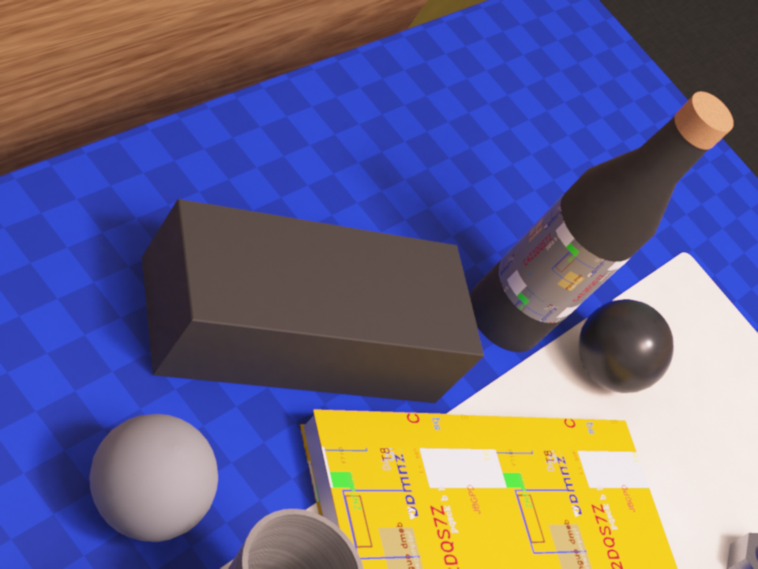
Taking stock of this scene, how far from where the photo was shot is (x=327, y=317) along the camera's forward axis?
791 mm

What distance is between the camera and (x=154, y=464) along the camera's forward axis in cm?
68.0

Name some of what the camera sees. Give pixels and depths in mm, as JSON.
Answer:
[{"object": "box", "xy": [305, 306], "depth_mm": 788}, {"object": "ball", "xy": [153, 477], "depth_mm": 678}]

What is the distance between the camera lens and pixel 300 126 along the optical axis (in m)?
0.966

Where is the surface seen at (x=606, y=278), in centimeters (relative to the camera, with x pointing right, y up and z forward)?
(14.9, 0.4, 88.5)

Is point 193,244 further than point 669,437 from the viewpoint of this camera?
No

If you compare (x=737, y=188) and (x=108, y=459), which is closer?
(x=108, y=459)

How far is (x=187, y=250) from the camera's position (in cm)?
76.8

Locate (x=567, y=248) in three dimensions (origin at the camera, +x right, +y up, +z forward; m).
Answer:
(0.121, 0.023, 0.864)

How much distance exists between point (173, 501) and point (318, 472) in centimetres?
13.3

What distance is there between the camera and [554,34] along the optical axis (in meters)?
1.190

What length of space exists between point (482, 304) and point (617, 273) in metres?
0.163

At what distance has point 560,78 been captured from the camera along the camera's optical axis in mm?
1156

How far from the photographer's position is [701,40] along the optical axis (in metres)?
2.552

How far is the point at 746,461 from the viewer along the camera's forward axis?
0.995 m

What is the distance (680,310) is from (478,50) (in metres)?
0.272

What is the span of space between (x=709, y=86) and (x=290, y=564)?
1946 millimetres
